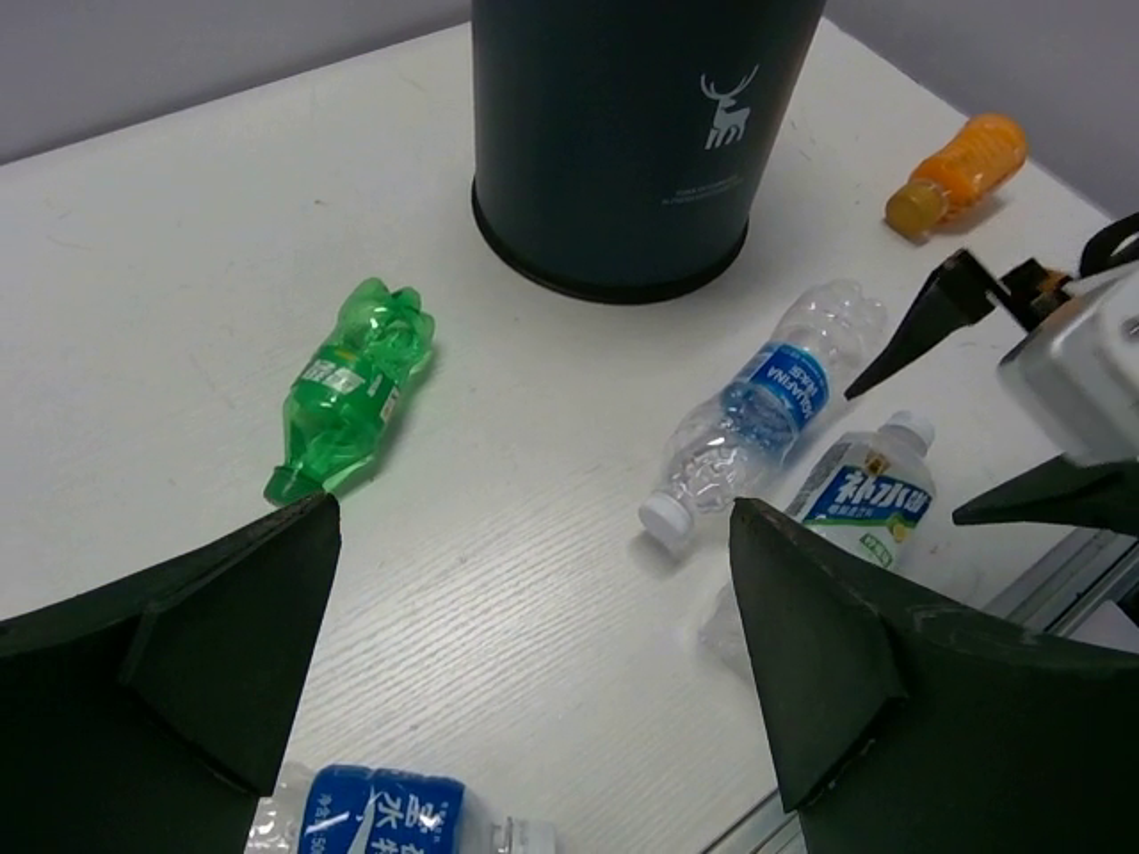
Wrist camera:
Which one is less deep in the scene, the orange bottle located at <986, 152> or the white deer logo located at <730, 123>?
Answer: the white deer logo
